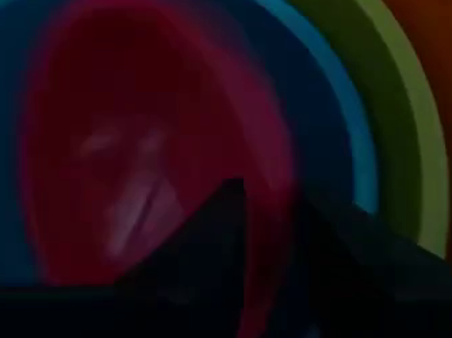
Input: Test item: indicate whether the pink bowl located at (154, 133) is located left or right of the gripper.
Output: To grasp the pink bowl located at (154, 133), the jaws have to slide left.
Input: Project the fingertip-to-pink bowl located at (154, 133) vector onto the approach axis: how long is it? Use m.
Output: Moving straight along its axis, the tool tip reaches the level of the pink bowl located at (154, 133) after 0.035 meters.
